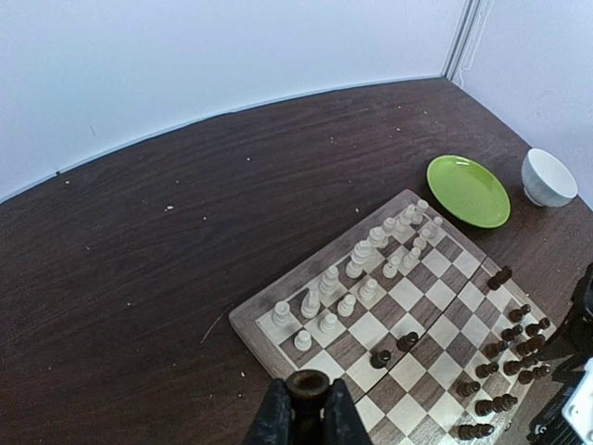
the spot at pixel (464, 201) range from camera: 436 mm
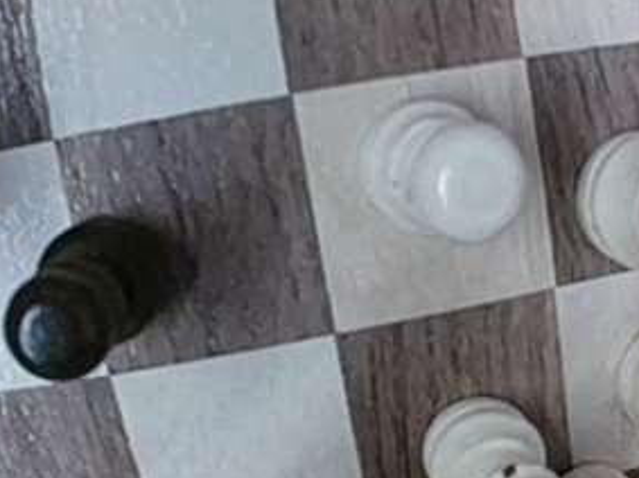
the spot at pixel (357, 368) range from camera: 98 mm
